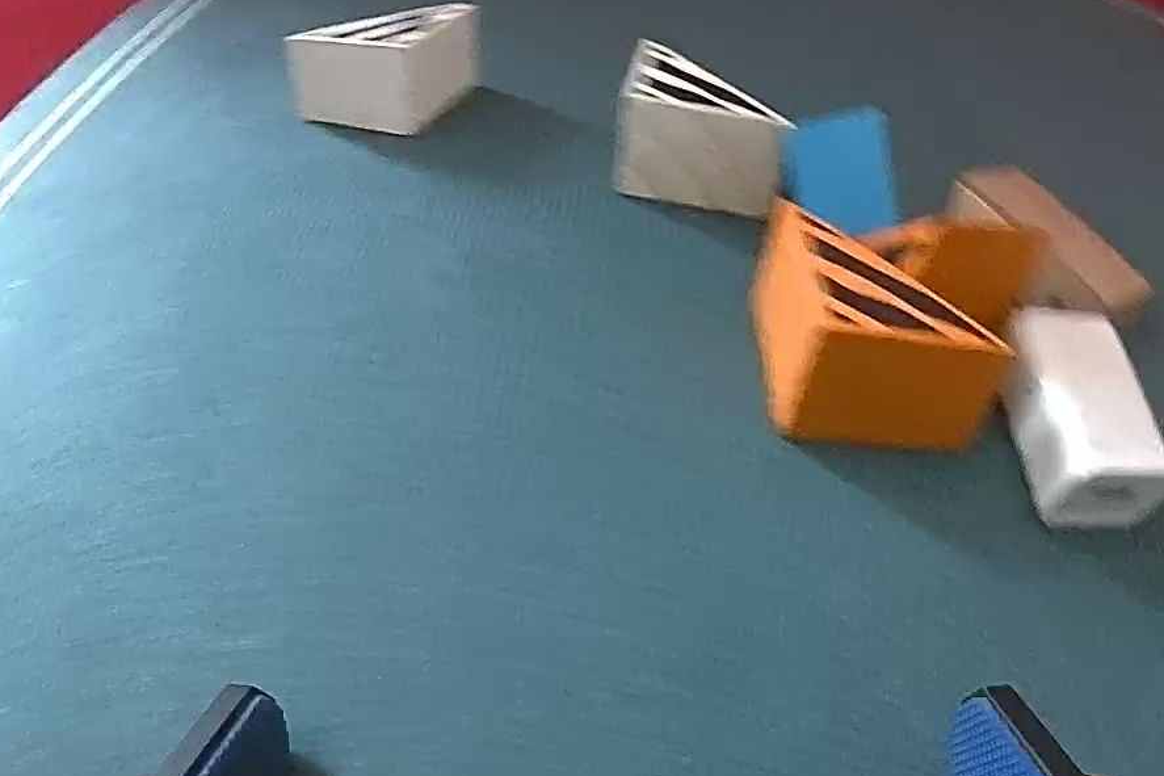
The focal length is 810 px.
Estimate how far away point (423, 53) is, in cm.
21.2
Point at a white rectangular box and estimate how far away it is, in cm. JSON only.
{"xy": [1089, 419], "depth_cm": 14.3}
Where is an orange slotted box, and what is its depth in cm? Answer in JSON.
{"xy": [883, 357], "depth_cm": 14.3}
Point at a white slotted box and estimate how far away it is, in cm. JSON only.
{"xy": [385, 63], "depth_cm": 20.7}
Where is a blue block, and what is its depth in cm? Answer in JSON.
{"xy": [837, 167], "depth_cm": 17.3}
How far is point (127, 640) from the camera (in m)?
0.120
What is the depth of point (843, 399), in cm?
15.2
